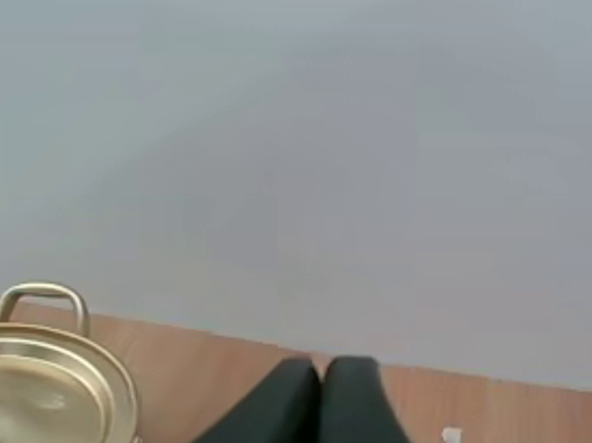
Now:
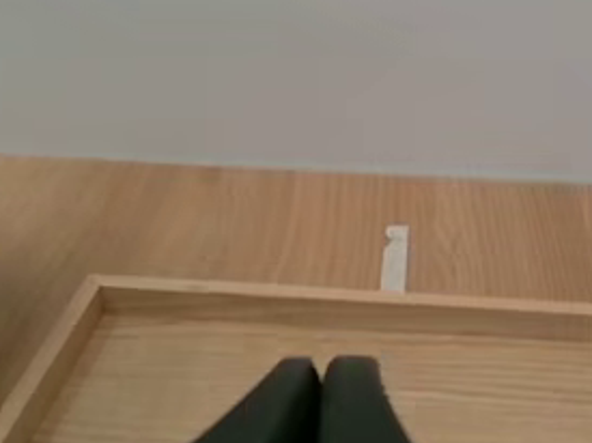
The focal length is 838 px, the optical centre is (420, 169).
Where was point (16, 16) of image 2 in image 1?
[158, 218]
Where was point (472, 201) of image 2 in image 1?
[517, 405]
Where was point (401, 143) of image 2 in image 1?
[461, 346]
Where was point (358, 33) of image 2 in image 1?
[434, 259]
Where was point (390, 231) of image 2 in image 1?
[446, 433]
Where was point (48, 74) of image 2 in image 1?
[177, 263]
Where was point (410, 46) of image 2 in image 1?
[476, 273]
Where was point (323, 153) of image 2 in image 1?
[395, 348]
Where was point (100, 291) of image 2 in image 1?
out of view
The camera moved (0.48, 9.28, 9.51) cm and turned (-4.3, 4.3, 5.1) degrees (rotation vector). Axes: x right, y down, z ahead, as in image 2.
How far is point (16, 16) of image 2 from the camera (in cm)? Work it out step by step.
In image 1: (158, 218)
Lens distortion: small
Corrected for the turn = (158, 218) rotated by (4.3, -4.3, -5.1) degrees = (91, 182)
Shift in y = 182 - 16 = 166 px
Pixels from centre = 182 - 169 = 13 px
Depth = (focal length * move down - pixels from centre * move ahead) / shift = (838 * 9.28 - 13 * 9.51) / 166 = (7776.64 - 123.63) / 166 = 7653.01 / 166 = 46.1 cm
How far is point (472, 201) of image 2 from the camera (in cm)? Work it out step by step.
In image 1: (517, 405)
Lens distortion: small
Corrected for the turn = (517, 405) rotated by (4.3, -4.3, -5.1) degrees = (470, 331)
Shift in y = 331 - 201 = 130 px
Pixels from centre = 331 - 169 = 162 px
Depth = (focal length * move down - pixels from centre * move ahead) / shift = (838 * 9.28 - 162 * 9.51) / 130 = (7776.64 - 1540.62) / 130 = 6236.02 / 130 = 48.0 cm
